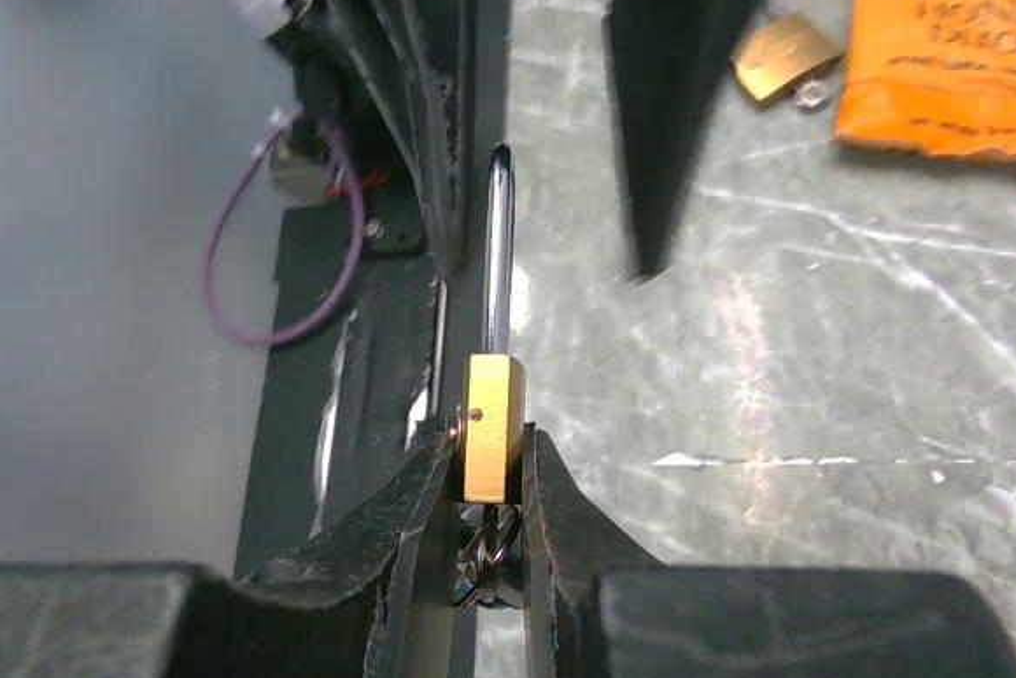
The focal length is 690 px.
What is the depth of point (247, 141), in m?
0.560
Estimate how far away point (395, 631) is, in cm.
6.7
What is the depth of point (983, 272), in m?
0.410
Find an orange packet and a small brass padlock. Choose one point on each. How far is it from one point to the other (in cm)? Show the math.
Orange packet: at (955, 44), depth ≈ 44.3 cm
Small brass padlock: at (789, 49), depth ≈ 47.9 cm
Difference across the image ≈ 9.5 cm
Depth difference = 47.9 - 44.3 = 3.6 cm
Distance = sqrt(difference across the image^2 + depth difference^2) = sqrt(9.5^2 + 3.6^2) = 10.2 cm
